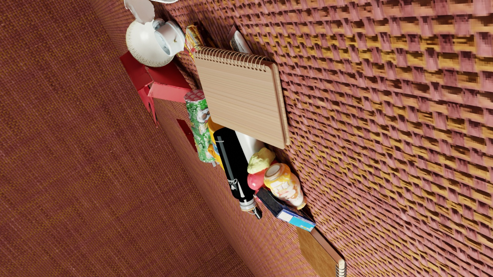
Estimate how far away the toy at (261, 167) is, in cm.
79.5
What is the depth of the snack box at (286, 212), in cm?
79.3
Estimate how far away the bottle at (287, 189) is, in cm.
75.4
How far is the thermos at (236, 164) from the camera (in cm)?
86.2
